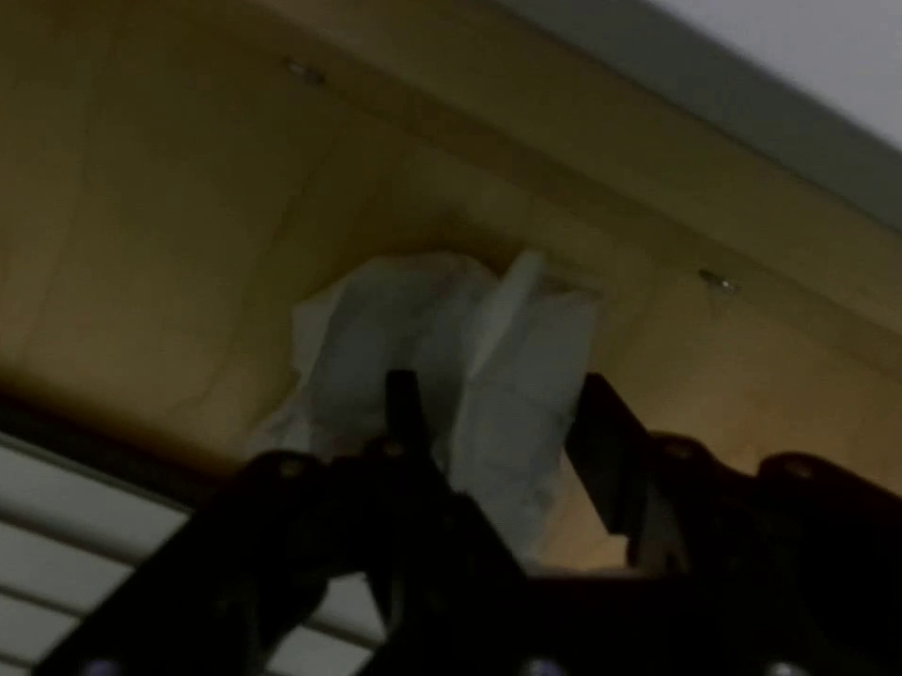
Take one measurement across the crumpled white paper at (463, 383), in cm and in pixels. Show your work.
Physical size ≈ 7.0 cm
Opposite edges: (293, 328), (571, 419)
Size in pixels = sqrt((571 - 293)^2 + (419 - 328)^2) = 293 px
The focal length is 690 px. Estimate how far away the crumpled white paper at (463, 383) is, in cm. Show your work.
Depth = focal length * physical size / size in pixels = 690 * 7.0 / 293 = 16.5 cm
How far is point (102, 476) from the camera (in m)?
0.170
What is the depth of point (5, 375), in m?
0.166
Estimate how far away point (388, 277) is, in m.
0.160
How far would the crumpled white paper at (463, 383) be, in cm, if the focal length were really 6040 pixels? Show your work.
Depth = focal length * physical size / size in pixels = 6040 * 7.0 / 293 = 144.3 cm
